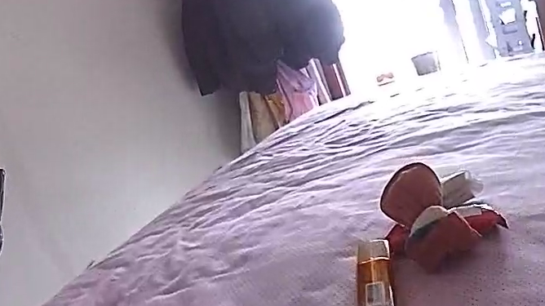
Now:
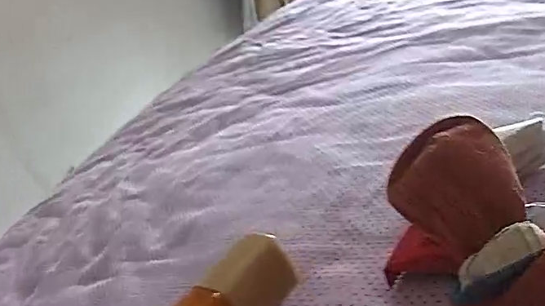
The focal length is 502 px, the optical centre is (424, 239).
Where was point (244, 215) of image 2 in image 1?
[285, 245]
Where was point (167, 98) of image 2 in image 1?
[198, 193]
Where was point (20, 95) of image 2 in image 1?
[49, 191]
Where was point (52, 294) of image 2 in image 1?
[136, 303]
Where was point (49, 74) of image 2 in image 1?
[73, 175]
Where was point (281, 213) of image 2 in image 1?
[312, 239]
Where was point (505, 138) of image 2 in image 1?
[443, 183]
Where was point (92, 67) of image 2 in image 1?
[111, 174]
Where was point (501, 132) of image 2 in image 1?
[441, 180]
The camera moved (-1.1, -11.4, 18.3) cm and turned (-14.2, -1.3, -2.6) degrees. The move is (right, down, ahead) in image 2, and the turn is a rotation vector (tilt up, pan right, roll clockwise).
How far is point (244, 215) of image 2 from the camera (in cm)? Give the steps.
Match in image 1: (285, 245)
Lens distortion: too large to triangulate
Depth ≈ 33.2 cm
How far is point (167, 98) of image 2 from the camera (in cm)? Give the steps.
Match in image 1: (198, 193)
Lens distortion: too large to triangulate
Depth ≈ 72.8 cm
